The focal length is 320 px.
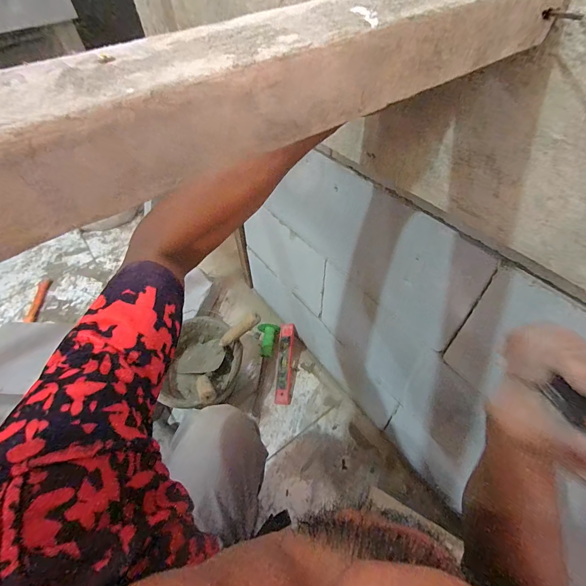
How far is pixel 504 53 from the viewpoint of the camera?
0.613ft

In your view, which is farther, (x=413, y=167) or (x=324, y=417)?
(x=324, y=417)

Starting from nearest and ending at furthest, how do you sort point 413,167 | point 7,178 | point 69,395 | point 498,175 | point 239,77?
point 7,178 → point 239,77 → point 69,395 → point 498,175 → point 413,167

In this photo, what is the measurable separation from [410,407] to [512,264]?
0.39 m

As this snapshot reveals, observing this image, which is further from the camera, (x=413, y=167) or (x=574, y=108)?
(x=413, y=167)

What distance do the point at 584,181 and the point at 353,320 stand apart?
0.44m

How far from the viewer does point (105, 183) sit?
0.10 meters

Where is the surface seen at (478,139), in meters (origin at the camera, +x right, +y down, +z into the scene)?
(0.154, -0.127, 0.262)

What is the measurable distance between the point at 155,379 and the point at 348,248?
0.37 meters

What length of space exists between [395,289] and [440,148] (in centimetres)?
22.7

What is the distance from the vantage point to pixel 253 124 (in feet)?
0.40

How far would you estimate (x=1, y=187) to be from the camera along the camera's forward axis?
88mm

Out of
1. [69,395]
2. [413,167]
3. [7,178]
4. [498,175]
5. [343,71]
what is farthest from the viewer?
[413,167]

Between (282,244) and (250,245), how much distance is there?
0.19 m

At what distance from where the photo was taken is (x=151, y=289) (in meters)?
0.28

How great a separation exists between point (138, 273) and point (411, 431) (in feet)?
1.99

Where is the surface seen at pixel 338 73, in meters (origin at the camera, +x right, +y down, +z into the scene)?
(0.019, -0.089, 0.129)

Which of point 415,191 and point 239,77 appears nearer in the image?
point 239,77

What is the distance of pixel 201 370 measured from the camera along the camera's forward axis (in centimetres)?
80.3

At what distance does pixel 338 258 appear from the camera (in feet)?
1.91

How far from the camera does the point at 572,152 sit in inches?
8.56

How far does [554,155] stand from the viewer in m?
0.23

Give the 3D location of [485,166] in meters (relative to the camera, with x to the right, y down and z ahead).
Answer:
(0.163, -0.107, 0.269)
